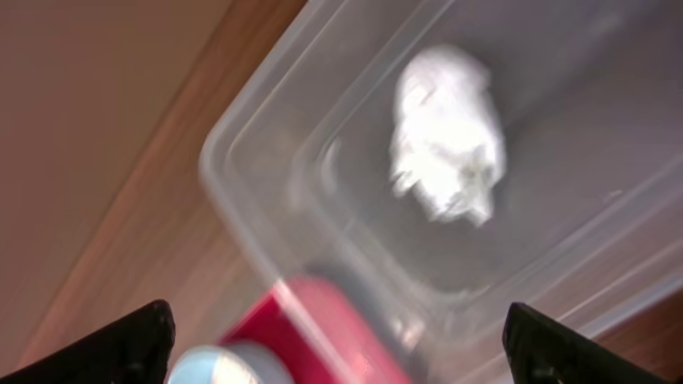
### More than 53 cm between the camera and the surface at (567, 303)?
Nope.

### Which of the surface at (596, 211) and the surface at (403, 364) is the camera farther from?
The surface at (403, 364) is the more distant one.

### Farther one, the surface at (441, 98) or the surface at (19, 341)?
The surface at (19, 341), it's more distant.

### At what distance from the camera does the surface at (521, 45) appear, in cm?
Depth: 22 cm.

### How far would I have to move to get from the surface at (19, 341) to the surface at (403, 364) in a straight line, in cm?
Approximately 54 cm.

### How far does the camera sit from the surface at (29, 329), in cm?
That's 46 cm.

